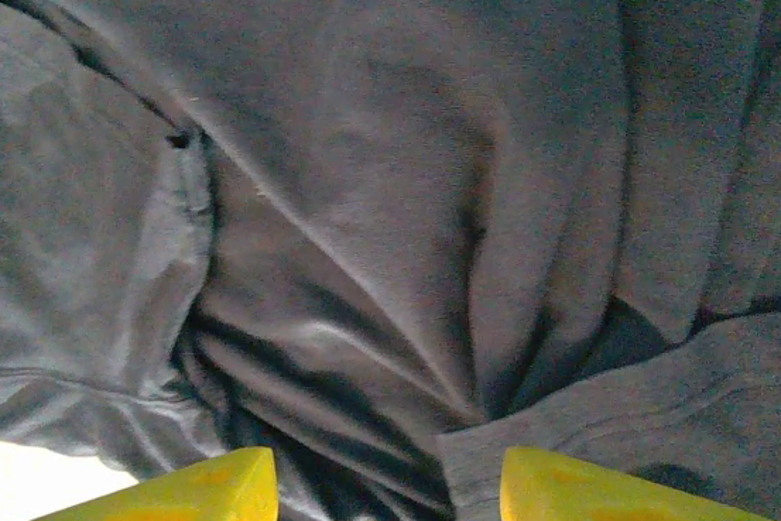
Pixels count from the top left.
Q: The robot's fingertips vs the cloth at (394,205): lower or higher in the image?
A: Lower.
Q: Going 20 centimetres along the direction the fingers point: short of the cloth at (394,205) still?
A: No.
